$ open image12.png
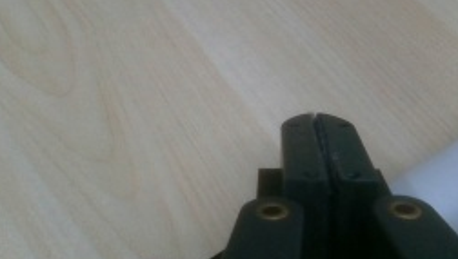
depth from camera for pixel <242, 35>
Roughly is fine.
0.15 m
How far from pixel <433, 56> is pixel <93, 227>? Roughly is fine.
0.13 m
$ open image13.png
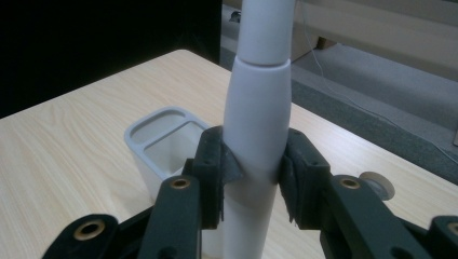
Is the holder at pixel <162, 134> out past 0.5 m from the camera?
no
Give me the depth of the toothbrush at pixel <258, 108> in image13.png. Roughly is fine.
0.08 m
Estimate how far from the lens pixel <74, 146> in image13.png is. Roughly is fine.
0.38 m
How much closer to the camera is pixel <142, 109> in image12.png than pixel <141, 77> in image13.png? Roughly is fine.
0.39 m
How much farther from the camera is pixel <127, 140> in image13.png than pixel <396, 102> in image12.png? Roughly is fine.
0.11 m
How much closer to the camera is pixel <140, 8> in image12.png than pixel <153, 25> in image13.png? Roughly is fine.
0.99 m
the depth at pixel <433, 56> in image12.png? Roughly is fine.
0.14 m
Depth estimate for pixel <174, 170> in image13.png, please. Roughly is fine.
0.34 m
